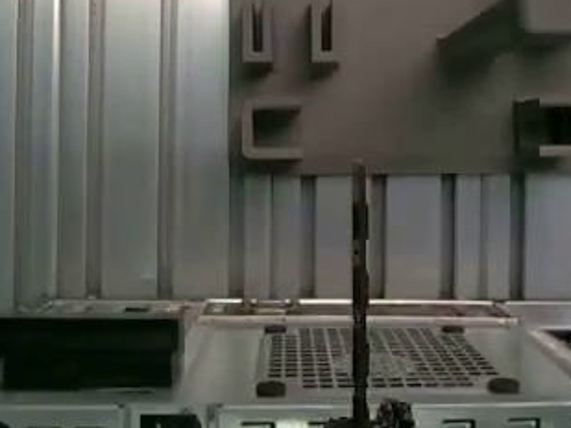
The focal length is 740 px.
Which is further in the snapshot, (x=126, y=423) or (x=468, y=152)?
(x=468, y=152)

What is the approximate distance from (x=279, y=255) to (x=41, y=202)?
13.5 centimetres

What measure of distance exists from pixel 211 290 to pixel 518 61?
0.213 m

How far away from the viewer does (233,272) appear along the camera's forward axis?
417mm

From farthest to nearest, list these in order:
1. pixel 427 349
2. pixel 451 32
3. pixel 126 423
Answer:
pixel 451 32 → pixel 427 349 → pixel 126 423

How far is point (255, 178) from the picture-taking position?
1.342 feet

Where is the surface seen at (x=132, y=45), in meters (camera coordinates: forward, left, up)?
(0.404, 0.085, 0.094)

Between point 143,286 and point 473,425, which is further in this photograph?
point 143,286

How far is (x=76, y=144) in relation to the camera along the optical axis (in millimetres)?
408

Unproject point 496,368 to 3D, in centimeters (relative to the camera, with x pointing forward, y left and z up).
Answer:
(28.5, -8.1, -5.9)

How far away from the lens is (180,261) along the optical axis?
41.4cm

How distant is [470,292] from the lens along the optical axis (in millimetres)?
416

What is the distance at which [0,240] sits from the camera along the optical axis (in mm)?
412

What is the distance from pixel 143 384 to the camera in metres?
0.261

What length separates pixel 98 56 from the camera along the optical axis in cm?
40.4

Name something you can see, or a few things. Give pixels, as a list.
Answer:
- ram (359, 285)

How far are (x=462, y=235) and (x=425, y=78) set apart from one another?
91 mm
